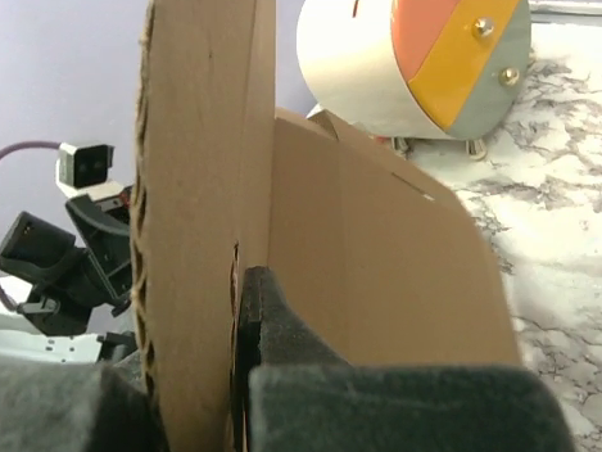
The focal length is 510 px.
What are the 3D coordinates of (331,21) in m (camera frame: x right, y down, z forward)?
(0.035, -0.236, 0.578)

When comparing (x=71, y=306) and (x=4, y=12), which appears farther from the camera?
(x=4, y=12)

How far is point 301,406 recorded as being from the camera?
0.033 m

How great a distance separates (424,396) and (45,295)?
573 mm

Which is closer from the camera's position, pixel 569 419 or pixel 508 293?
pixel 569 419

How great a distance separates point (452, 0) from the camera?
538 millimetres

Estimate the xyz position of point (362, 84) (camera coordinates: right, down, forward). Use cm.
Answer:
(6.9, -16.1, 57.5)

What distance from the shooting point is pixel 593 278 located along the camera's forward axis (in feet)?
1.594

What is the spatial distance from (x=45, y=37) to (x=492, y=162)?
688 millimetres

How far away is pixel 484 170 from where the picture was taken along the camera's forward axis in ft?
2.084

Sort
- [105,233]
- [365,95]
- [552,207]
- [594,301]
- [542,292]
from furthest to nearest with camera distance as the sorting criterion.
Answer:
[365,95], [552,207], [542,292], [594,301], [105,233]

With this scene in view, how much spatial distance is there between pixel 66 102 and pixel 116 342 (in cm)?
41.0

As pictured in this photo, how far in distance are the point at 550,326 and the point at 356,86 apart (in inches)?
12.65

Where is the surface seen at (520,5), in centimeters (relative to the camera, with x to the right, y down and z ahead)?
(26.2, -26.3, 60.8)

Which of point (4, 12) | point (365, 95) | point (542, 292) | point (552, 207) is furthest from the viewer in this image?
point (4, 12)

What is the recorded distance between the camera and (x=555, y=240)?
529 mm

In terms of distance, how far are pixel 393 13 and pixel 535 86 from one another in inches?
10.11

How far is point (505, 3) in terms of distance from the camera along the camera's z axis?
1.927 feet

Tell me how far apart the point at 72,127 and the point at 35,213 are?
0.545 feet

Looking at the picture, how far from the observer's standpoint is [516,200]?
58.2 centimetres

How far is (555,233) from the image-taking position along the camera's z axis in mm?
533

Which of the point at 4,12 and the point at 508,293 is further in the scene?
the point at 4,12

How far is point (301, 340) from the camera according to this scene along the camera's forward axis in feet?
0.289
